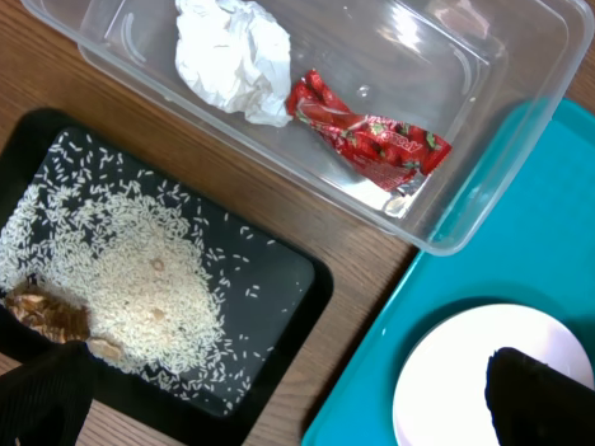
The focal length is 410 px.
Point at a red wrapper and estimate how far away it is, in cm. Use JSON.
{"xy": [390, 149], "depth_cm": 30.8}
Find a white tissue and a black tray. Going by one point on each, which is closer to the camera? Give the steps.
White tissue: pixel (233, 51), depth ≈ 30.5 cm
Black tray: pixel (275, 318), depth ≈ 36.5 cm
Depths: 30.5 < 36.5
Closer: white tissue
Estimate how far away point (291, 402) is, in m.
0.38
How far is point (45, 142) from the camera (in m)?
0.34
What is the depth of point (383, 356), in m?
0.37
